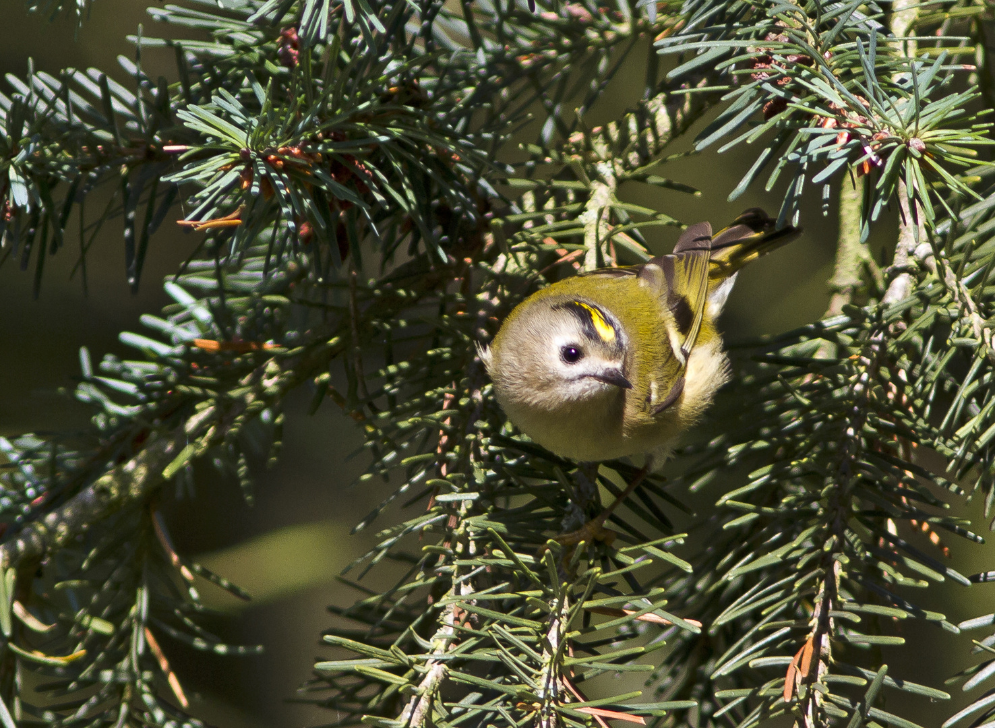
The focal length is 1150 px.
Prompt: Does the goldcrest bird lie beyond 0.1 m of the camera?
Response: yes

Prompt: Does point <593, 216> lie beyond 0.36 m of the camera?
Response: no

Prompt: Does point <3, 320> lie beyond 0.24 m of the camera?
Response: yes

Prompt: Does point <106, 327> lie beyond 0.2 m of the camera?
Response: yes

Prompt: Does point <14, 334> lie beyond 0.5 m of the camera?
Response: no

Prompt: How long would a straight line from the goldcrest bird at <624, 345> to point <3, 320> be?
Response: about 0.186 m

Prompt: How far is point <593, 216> from point <106, 327>?
Response: about 0.197 m

